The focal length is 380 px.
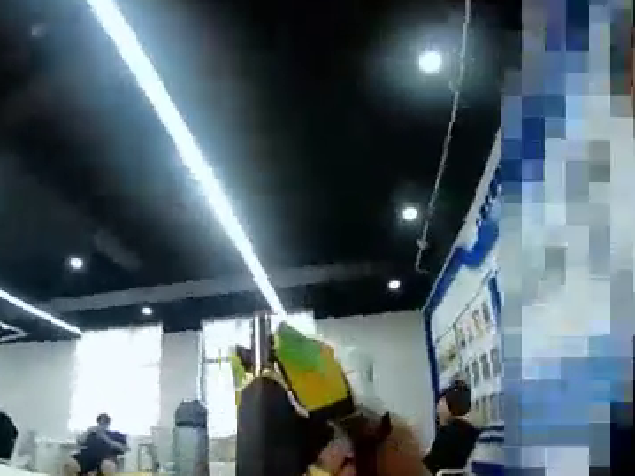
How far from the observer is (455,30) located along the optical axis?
1891 mm

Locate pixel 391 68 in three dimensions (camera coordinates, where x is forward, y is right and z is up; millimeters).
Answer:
(2158, 512, 1067)

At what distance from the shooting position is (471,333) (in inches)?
116.07

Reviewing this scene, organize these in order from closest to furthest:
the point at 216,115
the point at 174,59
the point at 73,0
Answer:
1. the point at 73,0
2. the point at 174,59
3. the point at 216,115

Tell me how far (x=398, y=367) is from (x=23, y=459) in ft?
13.780

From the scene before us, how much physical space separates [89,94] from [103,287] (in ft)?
9.319

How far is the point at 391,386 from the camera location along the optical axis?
4.188 m

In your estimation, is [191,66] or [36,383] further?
[36,383]

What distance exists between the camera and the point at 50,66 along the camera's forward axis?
1649mm

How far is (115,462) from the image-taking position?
3.063 metres

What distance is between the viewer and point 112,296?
4108 mm

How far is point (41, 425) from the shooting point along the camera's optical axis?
3.819 m

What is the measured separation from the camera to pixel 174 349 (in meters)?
4.693

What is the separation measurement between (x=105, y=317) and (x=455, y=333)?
15.298ft

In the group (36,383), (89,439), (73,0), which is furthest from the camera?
(36,383)

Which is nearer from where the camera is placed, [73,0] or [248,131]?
[73,0]

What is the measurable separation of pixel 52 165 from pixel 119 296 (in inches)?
90.82

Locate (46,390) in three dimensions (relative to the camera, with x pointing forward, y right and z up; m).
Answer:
(4.175, -4.014, -2.217)

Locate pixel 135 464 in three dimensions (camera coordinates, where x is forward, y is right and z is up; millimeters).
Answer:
(3508, -2116, -2732)

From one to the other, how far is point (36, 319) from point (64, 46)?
4652 mm

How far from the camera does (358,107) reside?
2409mm

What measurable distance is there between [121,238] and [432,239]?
3131mm
